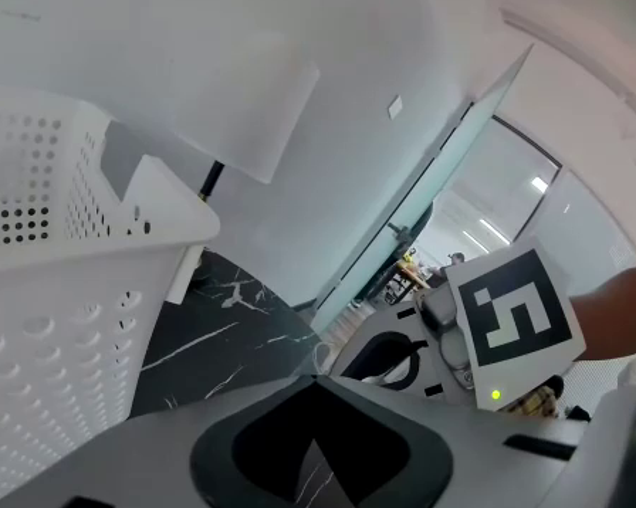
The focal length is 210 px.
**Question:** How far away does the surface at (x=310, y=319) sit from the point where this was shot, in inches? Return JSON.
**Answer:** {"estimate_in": 66.2}

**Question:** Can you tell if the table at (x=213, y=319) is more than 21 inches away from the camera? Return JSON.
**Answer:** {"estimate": false}

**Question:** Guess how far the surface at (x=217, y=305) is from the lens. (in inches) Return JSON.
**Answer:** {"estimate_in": 13.0}

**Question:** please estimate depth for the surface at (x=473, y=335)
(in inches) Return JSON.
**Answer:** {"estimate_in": 4.0}

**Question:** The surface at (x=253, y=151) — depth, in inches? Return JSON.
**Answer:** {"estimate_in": 9.6}

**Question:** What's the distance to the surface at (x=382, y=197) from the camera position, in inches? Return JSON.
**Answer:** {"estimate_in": 54.1}

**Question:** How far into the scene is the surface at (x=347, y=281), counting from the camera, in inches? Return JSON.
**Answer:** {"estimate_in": 65.6}

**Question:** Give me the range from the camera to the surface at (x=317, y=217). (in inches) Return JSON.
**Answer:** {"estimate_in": 38.7}

